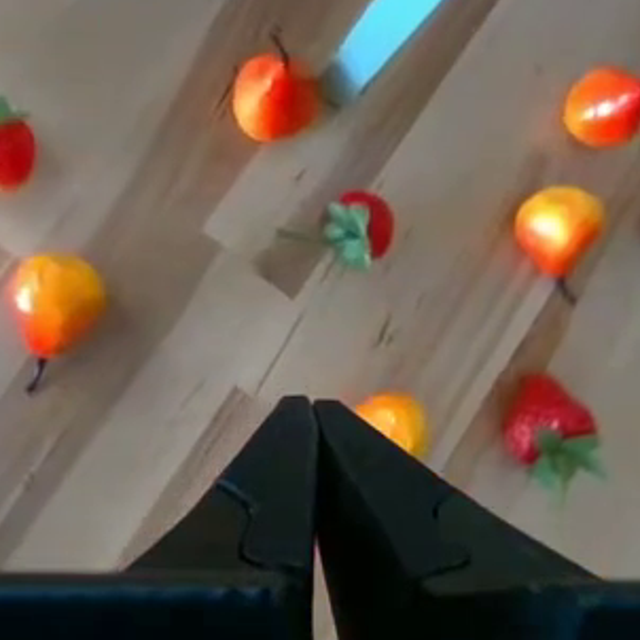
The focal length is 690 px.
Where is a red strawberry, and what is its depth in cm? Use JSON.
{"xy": [549, 420], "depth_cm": 26.3}
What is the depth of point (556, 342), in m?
0.29
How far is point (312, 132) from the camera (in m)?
0.27
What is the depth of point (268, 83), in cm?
23.4
